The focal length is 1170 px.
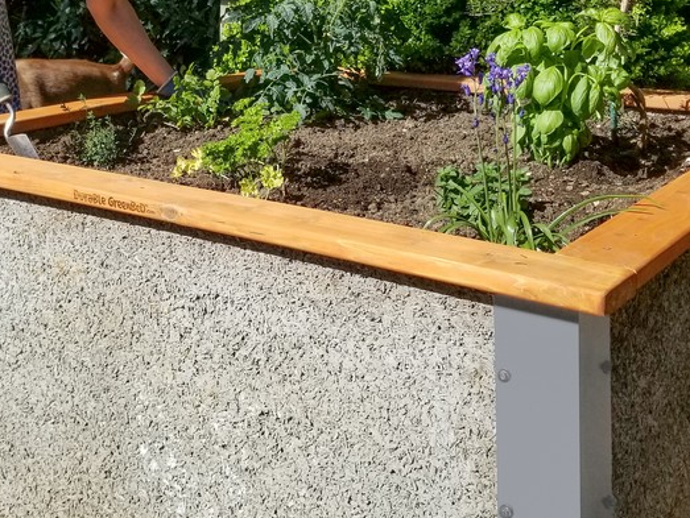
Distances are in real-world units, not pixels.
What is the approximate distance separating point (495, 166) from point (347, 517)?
2.71ft

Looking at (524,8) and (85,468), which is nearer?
(85,468)

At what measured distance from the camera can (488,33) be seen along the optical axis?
12.7ft

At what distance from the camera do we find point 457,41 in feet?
12.6

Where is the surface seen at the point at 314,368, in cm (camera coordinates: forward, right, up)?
(208, -5, -19)

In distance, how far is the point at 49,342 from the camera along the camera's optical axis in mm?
2518

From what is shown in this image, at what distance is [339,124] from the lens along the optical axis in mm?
3408

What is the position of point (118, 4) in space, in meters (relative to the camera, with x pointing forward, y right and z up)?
(3.53, -0.70, 0.79)

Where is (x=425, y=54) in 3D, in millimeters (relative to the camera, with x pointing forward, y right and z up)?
(3856, 265, 674)

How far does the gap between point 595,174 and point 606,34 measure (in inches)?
12.9

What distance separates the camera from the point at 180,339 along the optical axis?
2.27 metres

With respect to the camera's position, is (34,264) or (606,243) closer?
(606,243)

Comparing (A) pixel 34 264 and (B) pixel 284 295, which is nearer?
(B) pixel 284 295

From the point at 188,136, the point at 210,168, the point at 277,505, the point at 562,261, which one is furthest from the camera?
the point at 188,136

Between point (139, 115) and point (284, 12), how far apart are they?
53cm

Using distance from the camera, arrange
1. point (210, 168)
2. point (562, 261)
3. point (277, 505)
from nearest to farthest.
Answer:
1. point (562, 261)
2. point (277, 505)
3. point (210, 168)

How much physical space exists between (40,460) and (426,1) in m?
2.01

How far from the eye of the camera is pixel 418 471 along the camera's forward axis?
2.00 metres

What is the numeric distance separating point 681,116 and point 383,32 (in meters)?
0.86

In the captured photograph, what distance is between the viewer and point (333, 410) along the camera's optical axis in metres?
2.08

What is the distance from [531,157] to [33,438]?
53.6 inches

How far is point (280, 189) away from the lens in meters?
2.70

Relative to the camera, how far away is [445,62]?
13.1ft
